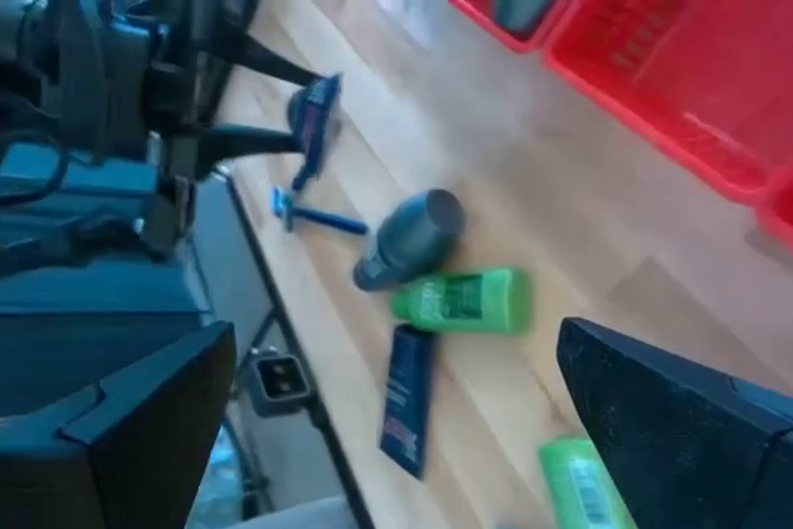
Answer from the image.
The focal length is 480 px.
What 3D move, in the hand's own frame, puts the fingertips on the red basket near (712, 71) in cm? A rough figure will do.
right 15 cm, up 6 cm, forward 13 cm
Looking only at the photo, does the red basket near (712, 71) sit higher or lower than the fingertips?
higher
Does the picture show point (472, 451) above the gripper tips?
no
